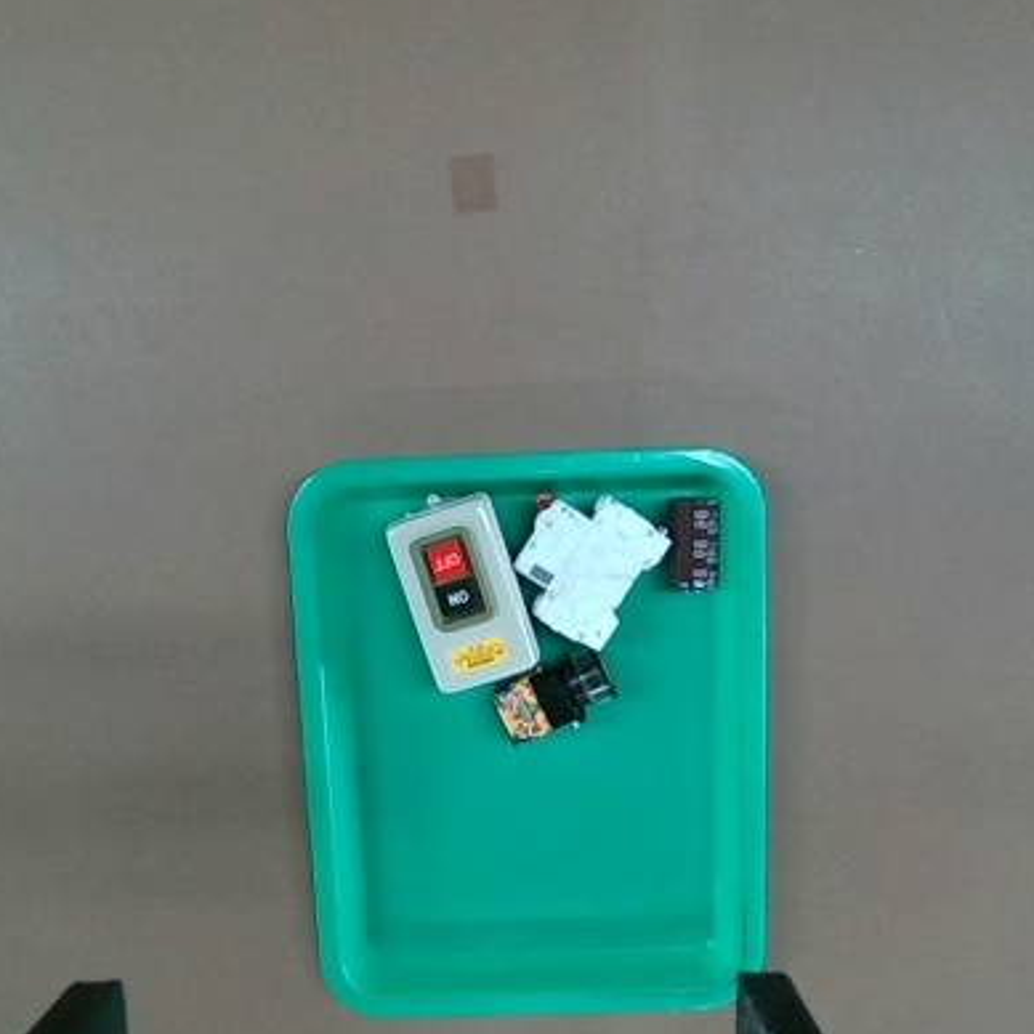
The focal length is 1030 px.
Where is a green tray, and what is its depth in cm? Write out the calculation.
Pixel: (535, 968)
Edge pixels: (526, 454), (543, 1014)
Size in pixels = √((543 - 526)² + (1014 - 454)²) = 560 px
Actual size ≈ 33.4 cm
Distance = focal length × actual size / size in pixels = 1030 × 33.4 / 560 = 61.4 cm
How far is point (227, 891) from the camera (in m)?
0.639
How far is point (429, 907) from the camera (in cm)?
63.6
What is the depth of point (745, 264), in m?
0.567
